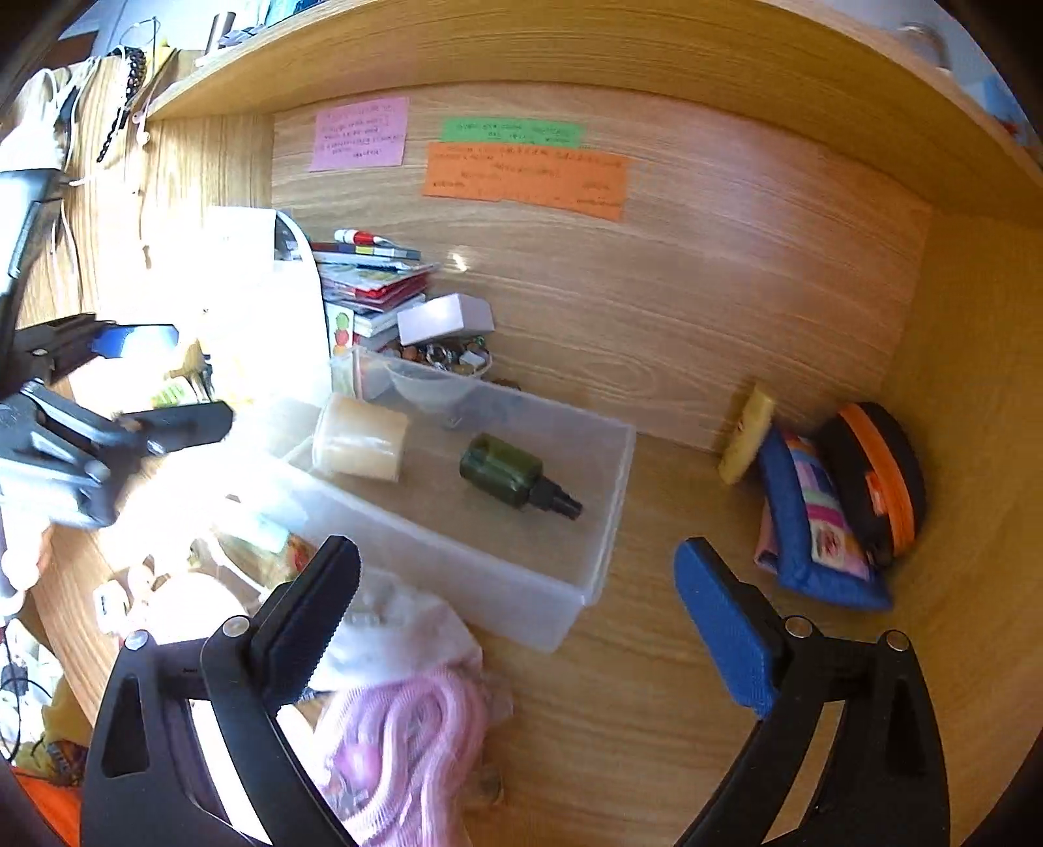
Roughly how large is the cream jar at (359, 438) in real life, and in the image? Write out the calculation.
True size ≈ 5.4 cm
Edges: (352, 475), (366, 402)
Size in pixels = sqrt((366 - 352)^2 + (475 - 402)^2) = 74 px
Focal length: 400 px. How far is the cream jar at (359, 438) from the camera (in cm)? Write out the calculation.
Distance from the camera = focal length * true size / size in pixels = 400 * 5.4 / 74 = 29.2 cm
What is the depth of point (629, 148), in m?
0.28
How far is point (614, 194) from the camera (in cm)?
31.3
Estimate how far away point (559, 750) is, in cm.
16.0
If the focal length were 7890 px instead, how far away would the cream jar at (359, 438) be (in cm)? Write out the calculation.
Distance from the camera = focal length * true size / size in pixels = 7890 * 5.4 / 74 = 575.8 cm
